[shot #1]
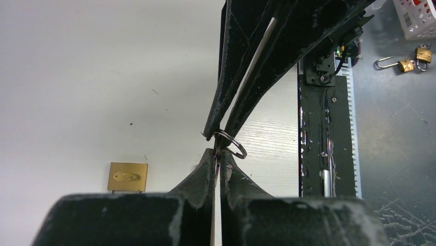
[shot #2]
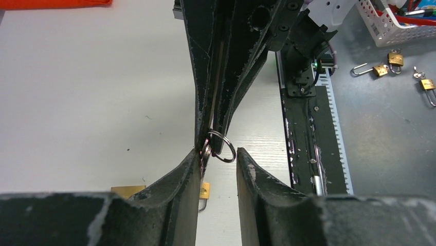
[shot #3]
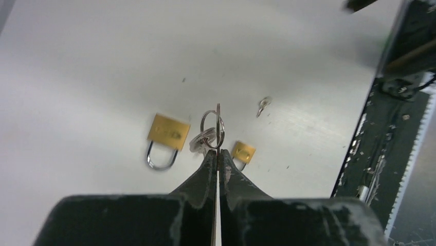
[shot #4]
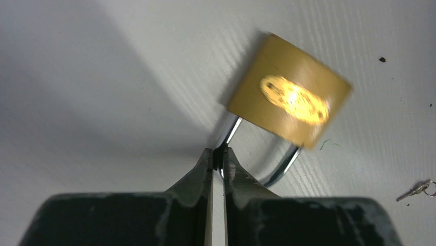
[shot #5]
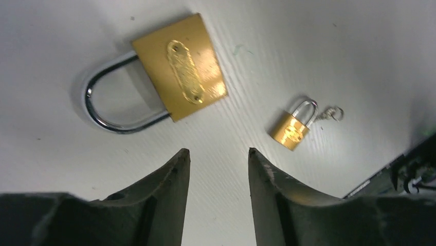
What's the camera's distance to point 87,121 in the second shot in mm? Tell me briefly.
That's 494 mm.
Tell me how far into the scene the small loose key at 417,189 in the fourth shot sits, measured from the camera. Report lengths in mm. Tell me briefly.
The camera is 224 mm from the small loose key at 417,189 in the fourth shot.
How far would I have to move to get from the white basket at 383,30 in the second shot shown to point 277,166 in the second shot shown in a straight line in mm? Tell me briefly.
Somewhere around 449 mm.
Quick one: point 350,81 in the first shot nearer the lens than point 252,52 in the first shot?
no
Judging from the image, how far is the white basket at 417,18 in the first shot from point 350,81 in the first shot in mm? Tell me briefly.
roughly 219 mm
